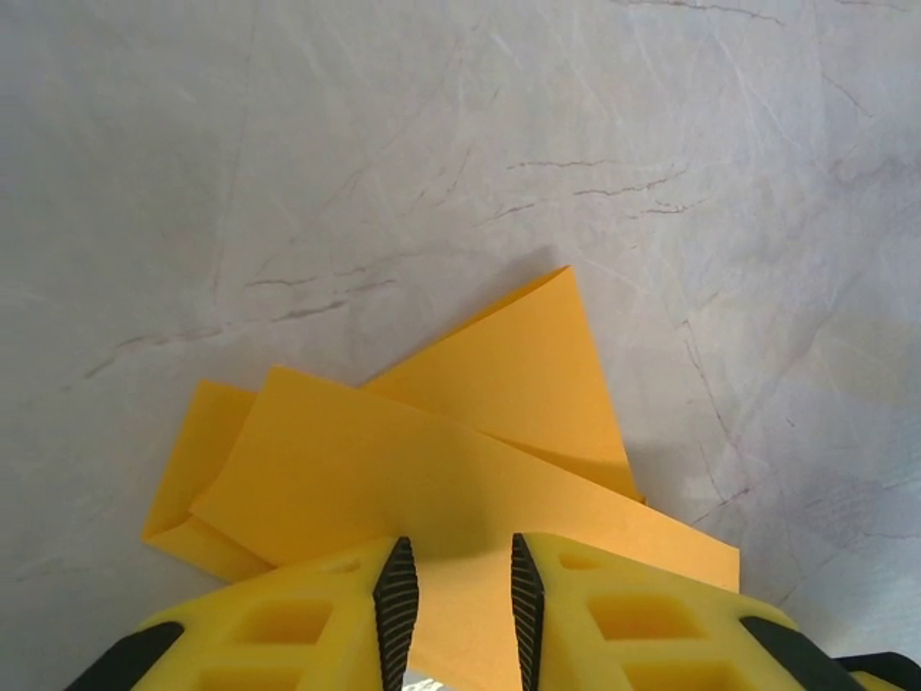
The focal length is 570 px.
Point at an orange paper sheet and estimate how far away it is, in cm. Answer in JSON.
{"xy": [334, 467], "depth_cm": 8.1}
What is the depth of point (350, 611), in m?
0.065
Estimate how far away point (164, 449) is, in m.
0.071
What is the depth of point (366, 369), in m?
0.083
